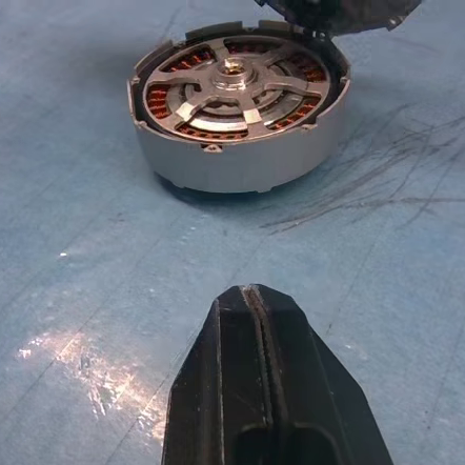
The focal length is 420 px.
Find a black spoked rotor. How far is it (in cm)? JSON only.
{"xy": [235, 92], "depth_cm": 16.6}
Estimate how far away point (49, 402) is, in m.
0.139
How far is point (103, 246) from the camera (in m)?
0.173
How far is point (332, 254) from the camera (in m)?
0.156
